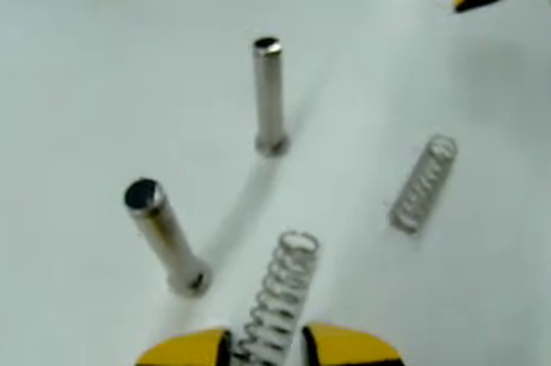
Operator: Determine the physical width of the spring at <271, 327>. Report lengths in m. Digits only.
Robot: 0.017
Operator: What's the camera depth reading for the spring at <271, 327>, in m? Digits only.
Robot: 0.121
